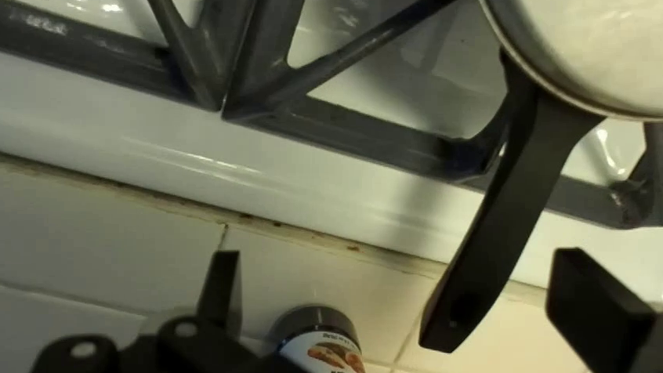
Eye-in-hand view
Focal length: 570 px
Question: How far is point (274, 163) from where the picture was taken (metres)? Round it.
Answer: Estimated at 0.26 m.

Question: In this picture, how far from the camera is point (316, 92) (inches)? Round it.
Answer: That's 10 in.

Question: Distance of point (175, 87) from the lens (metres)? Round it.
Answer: The depth is 0.23 m.

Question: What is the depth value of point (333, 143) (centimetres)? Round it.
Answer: That's 26 cm.

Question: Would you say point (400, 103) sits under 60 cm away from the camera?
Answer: Yes

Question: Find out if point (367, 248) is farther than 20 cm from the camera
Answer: Yes

